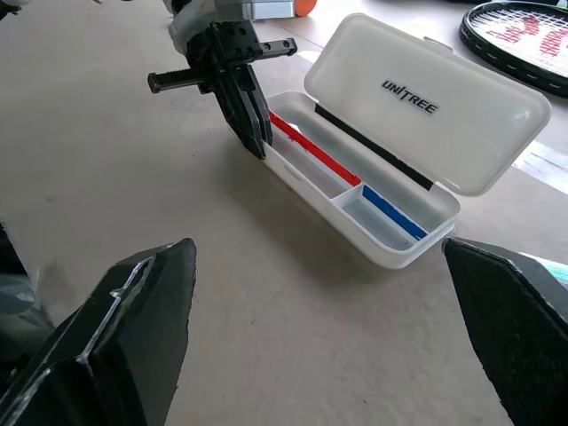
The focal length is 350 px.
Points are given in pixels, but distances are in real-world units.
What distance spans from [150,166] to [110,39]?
0.787 feet

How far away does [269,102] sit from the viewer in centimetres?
32.6

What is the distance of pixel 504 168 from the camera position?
0.24m

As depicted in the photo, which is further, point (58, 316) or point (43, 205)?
point (43, 205)

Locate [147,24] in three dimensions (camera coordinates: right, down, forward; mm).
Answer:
(-171, -245, 444)

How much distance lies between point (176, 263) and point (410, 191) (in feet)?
0.74

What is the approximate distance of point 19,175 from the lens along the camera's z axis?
0.27 metres

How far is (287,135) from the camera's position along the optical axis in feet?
0.99

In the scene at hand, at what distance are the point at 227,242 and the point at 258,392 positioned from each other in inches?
3.78

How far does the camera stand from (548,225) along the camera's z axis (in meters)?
0.27

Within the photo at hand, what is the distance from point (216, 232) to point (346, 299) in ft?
0.32

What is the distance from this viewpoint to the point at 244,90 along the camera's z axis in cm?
26.9

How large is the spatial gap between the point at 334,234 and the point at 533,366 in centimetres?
17.9

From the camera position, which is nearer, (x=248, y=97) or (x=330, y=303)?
(x=330, y=303)

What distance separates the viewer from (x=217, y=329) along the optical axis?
19.6 cm

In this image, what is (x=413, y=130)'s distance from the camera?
0.28 m

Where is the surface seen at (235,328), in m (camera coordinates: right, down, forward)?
(-0.025, 0.065, 0.197)

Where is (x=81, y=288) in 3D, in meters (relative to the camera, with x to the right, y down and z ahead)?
(-0.121, 0.045, 0.210)

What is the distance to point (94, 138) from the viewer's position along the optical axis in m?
0.30

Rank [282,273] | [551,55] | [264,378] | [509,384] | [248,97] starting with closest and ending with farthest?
[509,384], [264,378], [282,273], [248,97], [551,55]

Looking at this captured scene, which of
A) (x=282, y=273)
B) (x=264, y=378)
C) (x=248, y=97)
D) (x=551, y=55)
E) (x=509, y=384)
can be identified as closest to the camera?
(x=509, y=384)

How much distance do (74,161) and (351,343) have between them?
0.821 ft
